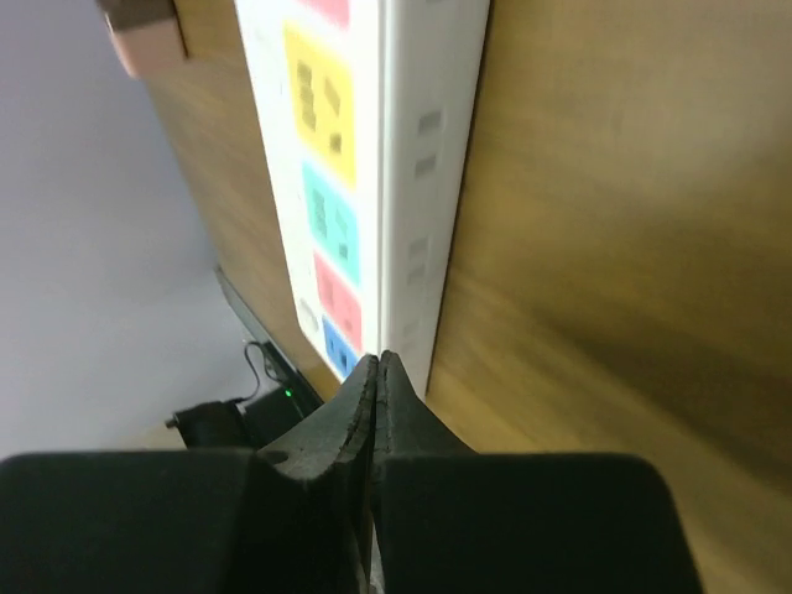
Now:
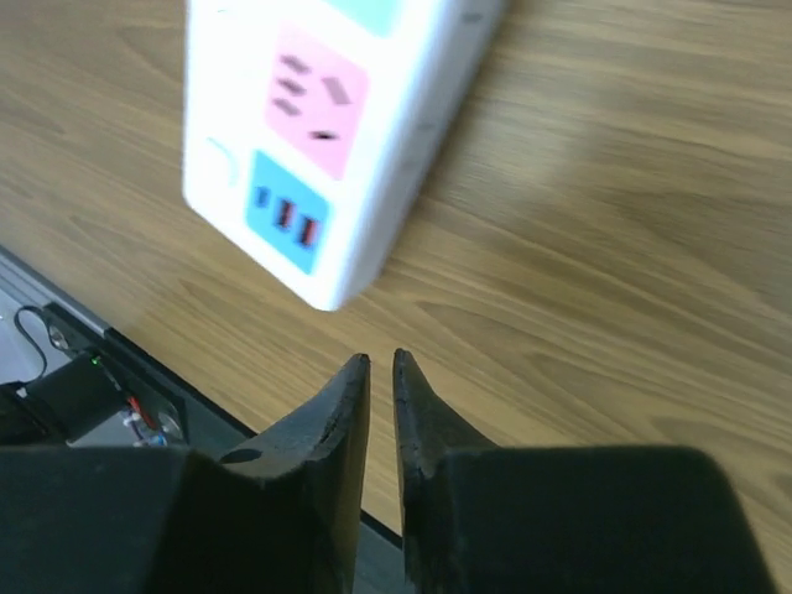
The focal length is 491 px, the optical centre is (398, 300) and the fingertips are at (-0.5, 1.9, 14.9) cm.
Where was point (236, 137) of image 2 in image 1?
[312, 303]
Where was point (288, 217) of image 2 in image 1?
[345, 359]
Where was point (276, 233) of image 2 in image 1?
[343, 368]
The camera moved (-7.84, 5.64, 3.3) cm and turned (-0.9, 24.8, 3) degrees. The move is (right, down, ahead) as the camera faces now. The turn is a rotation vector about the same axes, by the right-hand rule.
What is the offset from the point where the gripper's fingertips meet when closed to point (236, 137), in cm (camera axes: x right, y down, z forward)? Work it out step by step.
In image 1: (312, 303)
Lens distortion: small
Corrected for the turn = (312, 303) rotated by (0.9, -24.8, -3) degrees = (58, 307)
Shift in x = 58 − 236 = -178 px
Pixels from centre = 58 − 398 = -340 px
Depth = (focal length × move right − pixels from centre × move ahead) / shift = (491 × (-7.84) − (-340) × 3.3) / (-178) = (-3849.44 − (-1122)) / (-178) = -2727.44 / (-178) = 15.3 cm
Right of the camera = (x − centre x) × depth / focal length = (236 − 398) × 15.3 / 491 = -5.0 cm
Down from the camera = (y − centre y) × depth / focal length = (137 − 300) × 15.3 / 491 = -5.1 cm
Offset = (right, down, depth) − fingertips = (-5.0, -5.1, 15.3) − (-0.5, 1.9, 14.9) = (-4.5, -7.0, 0.4) cm
If I closed now, would that point be between the fingertips? no
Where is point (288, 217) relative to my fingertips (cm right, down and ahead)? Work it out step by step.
In image 1: (345, 359)
Lens distortion: small
Corrected for the turn = (345, 359) rotated by (0.9, -24.8, -3) degrees = (108, 369)
Shift in x = 108 − 288 = -180 px
Pixels from centre = 108 − 398 = -290 px
Depth = (focal length × move right − pixels from centre × move ahead) / shift = (491 × (-7.84) − (-290) × 3.3) / (-180) = (-3849.44 − (-957)) / (-180) = -2892.44 / (-180) = 16.1 cm
Right of the camera = (x − centre x) × depth / focal length = (288 − 398) × 16.1 / 491 = -3.6 cm
Down from the camera = (y − centre y) × depth / focal length = (217 − 300) × 16.1 / 491 = -2.7 cm
Offset = (right, down, depth) − fingertips = (-3.6, -2.7, 16.1) − (-0.5, 1.9, 14.9) = (-3.1, -4.6, 1.2) cm
If I closed now, would that point be between the fingertips? no
